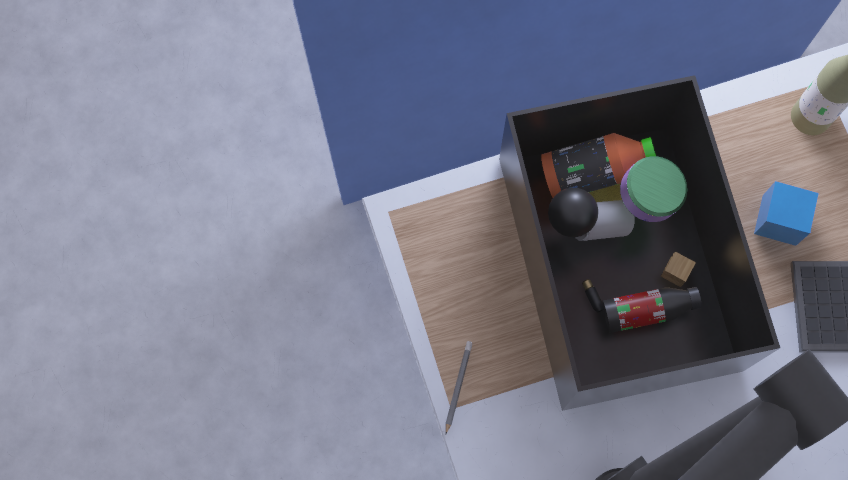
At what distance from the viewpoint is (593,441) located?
148.8cm

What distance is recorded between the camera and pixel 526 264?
61.05 inches

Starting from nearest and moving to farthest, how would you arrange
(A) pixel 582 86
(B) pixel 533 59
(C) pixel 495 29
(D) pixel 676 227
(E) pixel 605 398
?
(E) pixel 605 398 → (D) pixel 676 227 → (C) pixel 495 29 → (B) pixel 533 59 → (A) pixel 582 86

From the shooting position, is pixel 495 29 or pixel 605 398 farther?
pixel 495 29

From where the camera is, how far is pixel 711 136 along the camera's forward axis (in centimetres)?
143.4

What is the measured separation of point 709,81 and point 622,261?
0.952 metres

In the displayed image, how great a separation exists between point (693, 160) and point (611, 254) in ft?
0.575

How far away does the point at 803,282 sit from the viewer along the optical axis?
153.3 centimetres

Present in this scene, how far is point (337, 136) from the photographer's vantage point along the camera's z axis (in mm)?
1978

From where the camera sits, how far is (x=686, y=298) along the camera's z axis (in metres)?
1.485

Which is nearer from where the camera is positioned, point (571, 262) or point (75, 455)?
point (571, 262)

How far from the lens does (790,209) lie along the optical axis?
1.517 metres

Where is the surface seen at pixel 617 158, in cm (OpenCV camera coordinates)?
(26.3, -11.1, 147.9)

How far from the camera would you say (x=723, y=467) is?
97.0cm

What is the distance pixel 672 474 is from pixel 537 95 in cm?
107.1

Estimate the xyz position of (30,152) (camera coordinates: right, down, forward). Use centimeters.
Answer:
(-86.1, -19.1, 237.7)

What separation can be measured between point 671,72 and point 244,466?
1.182 m

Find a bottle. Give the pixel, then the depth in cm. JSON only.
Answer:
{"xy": [593, 162], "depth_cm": 148.7}

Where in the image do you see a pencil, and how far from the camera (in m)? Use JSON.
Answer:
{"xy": [458, 385], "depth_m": 1.503}
